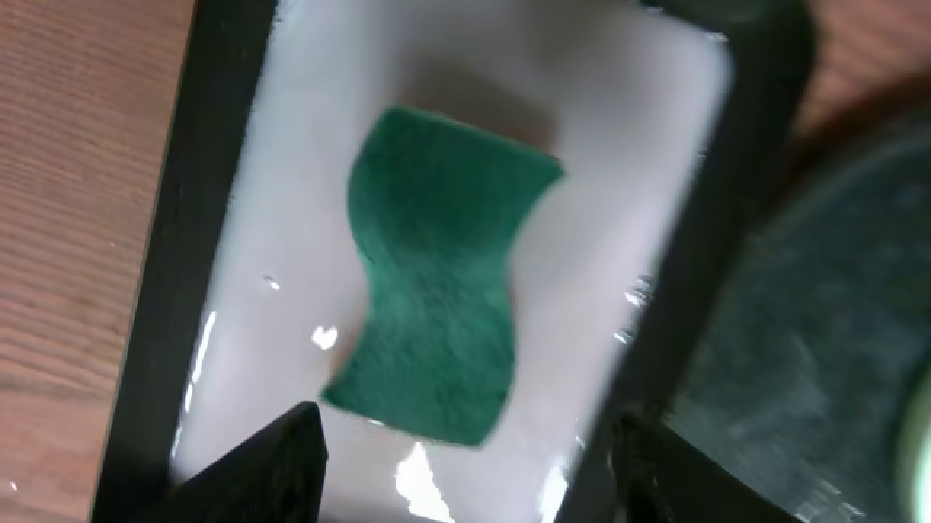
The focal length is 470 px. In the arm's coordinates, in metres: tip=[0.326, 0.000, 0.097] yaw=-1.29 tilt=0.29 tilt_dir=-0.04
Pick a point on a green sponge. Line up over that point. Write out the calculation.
Green sponge: pixel (435, 291)
Going straight down, the gripper lands at: (445, 317)
Error right in the image ≈ -0.004 m
Error up in the image ≈ 0.011 m
Image right, in the arm's axes = (cos(yaw), sin(yaw)) = (cos(-1.29), sin(-1.29)) = (0.277, -0.961)
Image up, in the arm's axes = (-sin(yaw), cos(yaw)) = (0.961, 0.277)
Move = error right * image right + error up * image up = -0.004 * (0.277, -0.961) + 0.011 * (0.961, 0.277) = (0.009, 0.007) m
New position = tip + move = (0.326, 0.000) + (0.009, 0.007) = (0.335, 0.007) m
Length of the move = sqrt(0.009^2 + 0.007^2) = 0.011 m
Lined up to begin with (within 0.02 m)? 0.011 < 0.02, so yes
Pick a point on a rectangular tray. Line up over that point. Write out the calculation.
Rectangular tray: pixel (160, 291)
Going straight down, the gripper lands at: (445, 317)
Error right in the image ≈ -0.095 m
Error up in the image ≈ 0.012 m
Image right, in the arm's axes = (cos(yaw), sin(yaw)) = (cos(-1.29), sin(-1.29)) = (0.277, -0.961)
Image up, in the arm's axes = (-sin(yaw), cos(yaw)) = (0.961, 0.277)
Move = error right * image right + error up * image up = -0.095 * (0.277, -0.961) + 0.012 * (0.961, 0.277) = (-0.015, 0.095) m
New position = tip + move = (0.326, 0.000) + (-0.015, 0.095) = (0.311, 0.095) m
Length of the move = sqrt((-0.015)^2 + 0.095^2) = 0.096 m
Lined up to begin with (within 0.02 m)? 0.096 >= 0.02, so no
